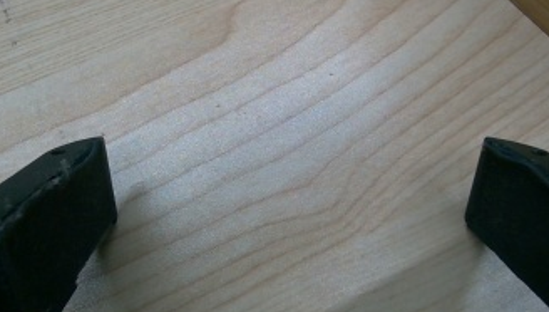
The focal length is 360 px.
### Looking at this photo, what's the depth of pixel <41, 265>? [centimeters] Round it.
The depth is 6 centimeters.

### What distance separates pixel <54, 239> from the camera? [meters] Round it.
Roughly 0.06 meters from the viewpoint.

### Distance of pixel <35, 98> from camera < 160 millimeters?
Yes

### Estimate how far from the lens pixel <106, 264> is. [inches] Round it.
About 3 inches.

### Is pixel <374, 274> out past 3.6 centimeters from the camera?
Yes

